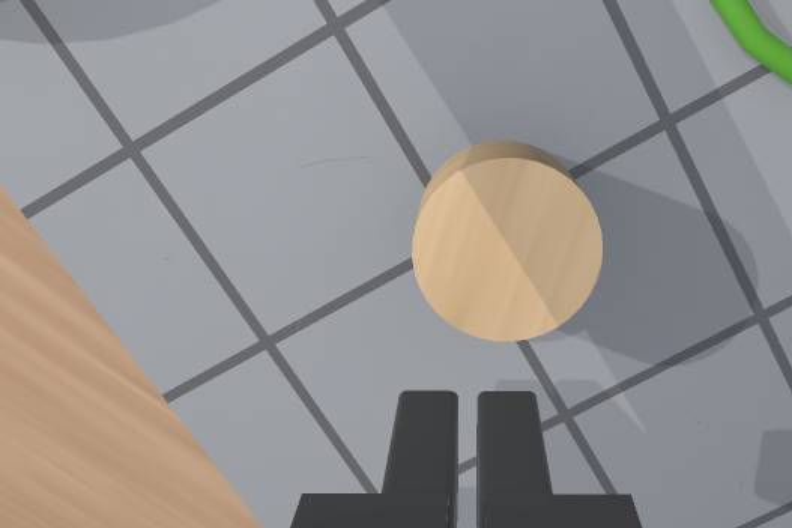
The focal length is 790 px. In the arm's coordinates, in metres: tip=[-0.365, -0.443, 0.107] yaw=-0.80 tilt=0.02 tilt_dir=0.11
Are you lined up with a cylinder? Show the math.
Cylinder: pixel (505, 242)
Going straight down, the gripper lands at: (465, 335)
Error right in the image ≈ 0.008 m
Error up in the image ≈ 0.031 m
Image right, in the arm's axes = (cos(yaw), sin(yaw)) = (cos(-0.80), sin(-0.80)) = (0.697, -0.717)
Image up, in the arm's axes = (-sin(yaw), cos(yaw)) = (0.717, 0.697)
Move = error right * image right + error up * image up = 0.008 * (0.697, -0.717) + 0.031 * (0.717, 0.697) = (0.028, 0.016) m
Goal = tip + move = (-0.365, -0.443) + (0.028, 0.016) = (-0.337, -0.427) m
Distance to move = sqrt(0.028^2 + 0.016^2) = 0.032 m
Lined up (within 0.02 m)? 0.032 >= 0.02, so no
